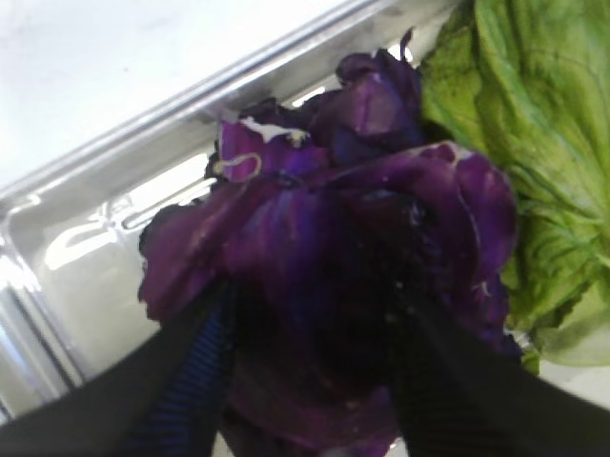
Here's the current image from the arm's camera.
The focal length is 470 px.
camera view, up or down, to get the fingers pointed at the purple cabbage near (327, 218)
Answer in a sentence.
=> Per the wrist feed, pointing the jaws at the purple cabbage near (327, 218) needs a move up.
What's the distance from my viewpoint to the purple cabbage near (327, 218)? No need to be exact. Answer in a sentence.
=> Relative to the camera, the purple cabbage near (327, 218) sits at a depth of 0.10 meters.
